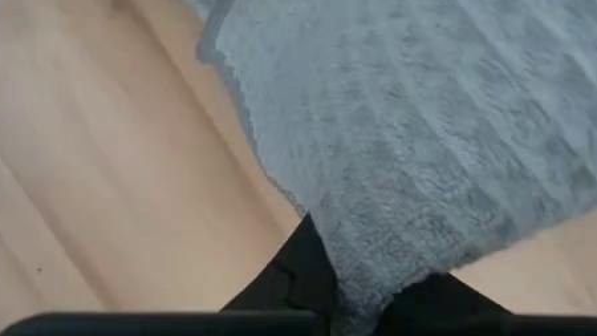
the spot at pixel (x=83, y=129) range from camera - 0.225 m.
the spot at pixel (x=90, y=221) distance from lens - 0.245 m.
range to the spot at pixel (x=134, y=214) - 0.230 m.
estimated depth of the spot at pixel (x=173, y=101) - 0.198 m.
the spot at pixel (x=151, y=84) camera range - 0.200 m.
